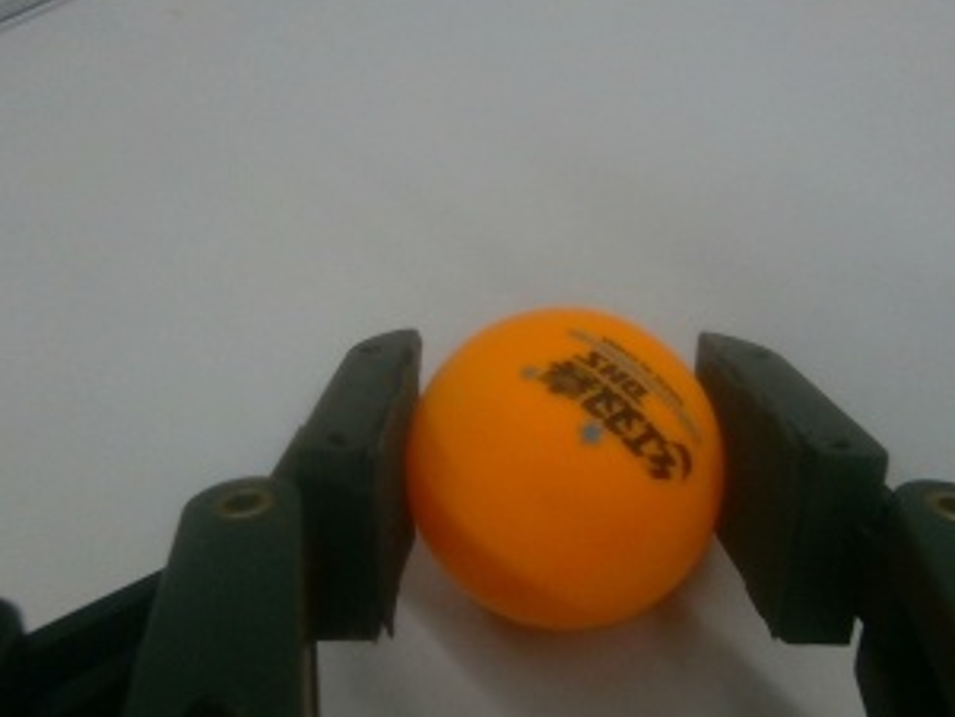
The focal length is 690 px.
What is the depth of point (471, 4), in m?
0.189
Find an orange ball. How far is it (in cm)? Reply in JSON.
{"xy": [559, 464], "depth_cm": 6.8}
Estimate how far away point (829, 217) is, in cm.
14.4
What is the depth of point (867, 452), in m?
0.066
